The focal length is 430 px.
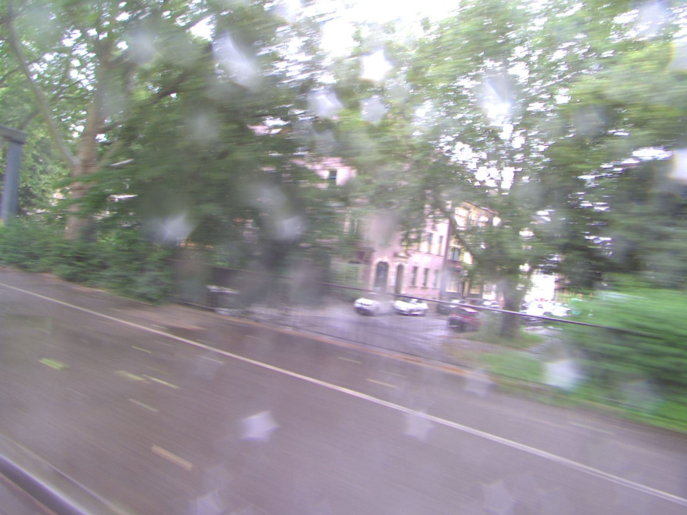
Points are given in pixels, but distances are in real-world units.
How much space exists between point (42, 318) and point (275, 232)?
4.49 m

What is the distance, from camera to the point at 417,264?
44.3 m

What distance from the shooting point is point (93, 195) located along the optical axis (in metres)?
10.7

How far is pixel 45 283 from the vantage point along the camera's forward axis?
11614 mm

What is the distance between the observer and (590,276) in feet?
51.4

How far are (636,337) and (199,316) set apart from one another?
7.77 metres

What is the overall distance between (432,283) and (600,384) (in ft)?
137

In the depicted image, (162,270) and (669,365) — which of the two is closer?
(669,365)

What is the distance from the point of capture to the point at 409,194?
73.0 ft

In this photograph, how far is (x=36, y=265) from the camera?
42.6ft

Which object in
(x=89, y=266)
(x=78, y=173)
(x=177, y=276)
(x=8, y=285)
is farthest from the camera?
(x=78, y=173)

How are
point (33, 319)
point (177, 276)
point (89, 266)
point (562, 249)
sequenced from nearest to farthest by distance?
point (33, 319), point (177, 276), point (89, 266), point (562, 249)

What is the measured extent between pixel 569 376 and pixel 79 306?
9.09 metres

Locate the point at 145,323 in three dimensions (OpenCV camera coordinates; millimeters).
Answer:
(-3580, 1141, 7823)

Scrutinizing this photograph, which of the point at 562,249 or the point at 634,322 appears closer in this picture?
the point at 634,322

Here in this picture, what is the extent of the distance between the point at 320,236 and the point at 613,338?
5571 mm

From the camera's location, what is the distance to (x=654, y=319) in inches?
206

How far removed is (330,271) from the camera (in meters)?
10.8

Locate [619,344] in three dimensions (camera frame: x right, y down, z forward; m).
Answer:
(3.56, 1.08, 5.48)

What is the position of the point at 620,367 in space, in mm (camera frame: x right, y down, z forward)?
(3419, 1309, 5245)

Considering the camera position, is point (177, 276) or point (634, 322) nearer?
point (634, 322)

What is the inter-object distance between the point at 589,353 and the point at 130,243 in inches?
395

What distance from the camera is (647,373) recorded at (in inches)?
205
